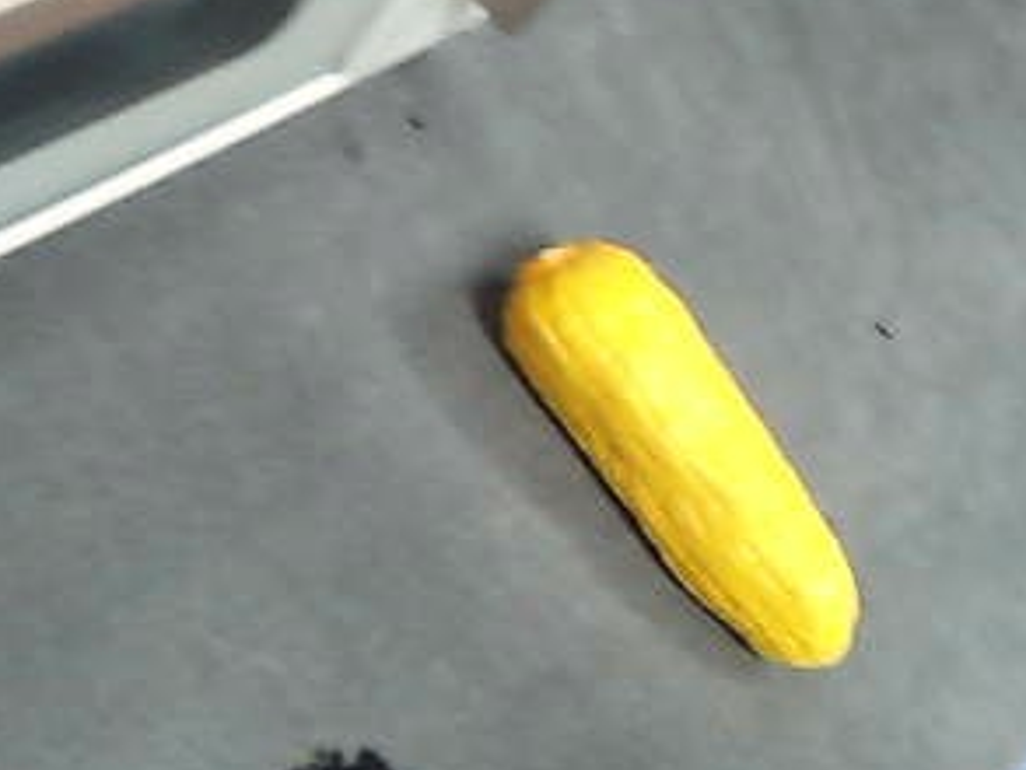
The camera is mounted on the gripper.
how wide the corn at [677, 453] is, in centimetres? Roughly 4.3 centimetres.
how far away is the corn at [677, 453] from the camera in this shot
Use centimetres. Roughly 41.6 centimetres from the viewpoint.
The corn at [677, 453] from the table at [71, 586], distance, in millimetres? roughly 160 millimetres
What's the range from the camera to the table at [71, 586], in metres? 0.376 metres from the camera.
